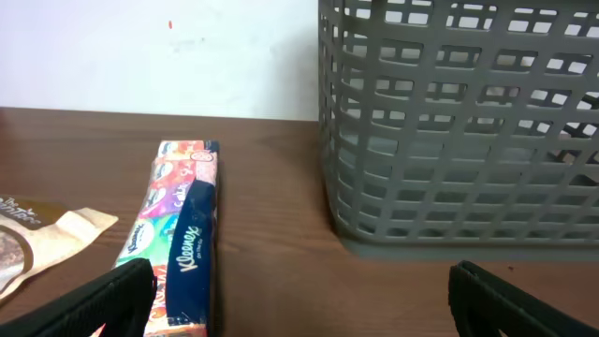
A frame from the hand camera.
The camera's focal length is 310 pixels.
distance camera the Kleenex tissue pack @ (182, 238)
Use a full sentence. Answer: From the lens, the Kleenex tissue pack @ (182, 238) is about 25.1 cm away.
sideways move needed to align with the Kleenex tissue pack @ (182, 238)? Use a full sentence. Answer: The sideways correction needed to align the end effector with the Kleenex tissue pack @ (182, 238) is 9.8 cm to the left.
